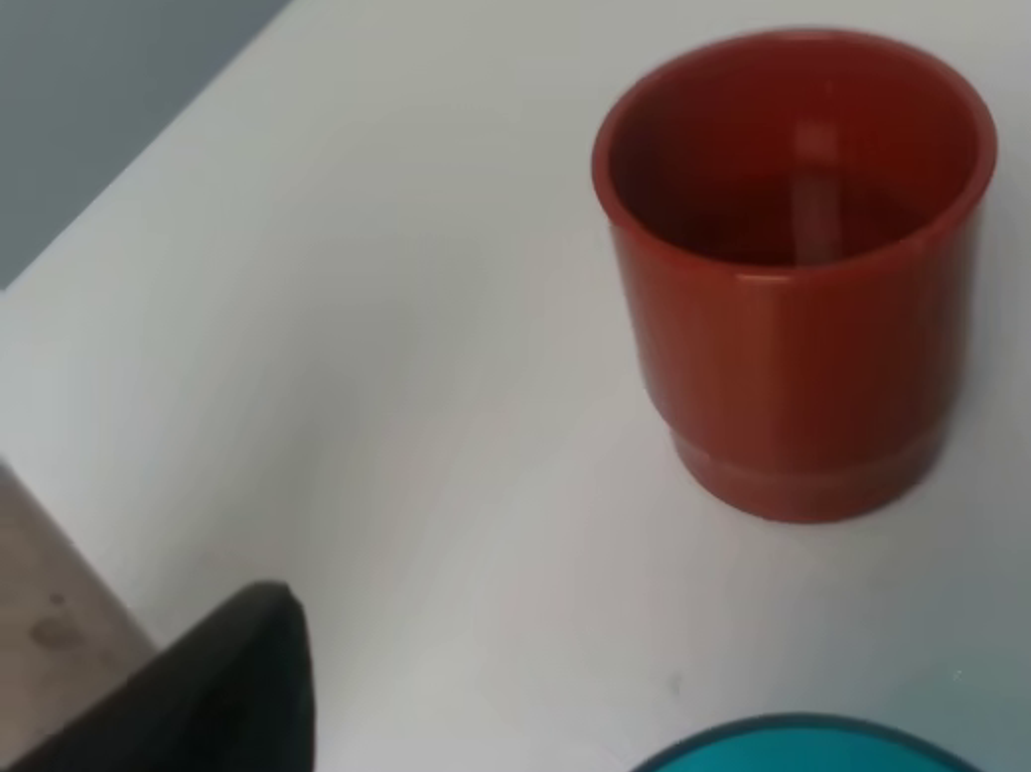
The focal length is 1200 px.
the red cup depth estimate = 30.2cm
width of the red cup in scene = 7.5cm
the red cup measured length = 11.2cm
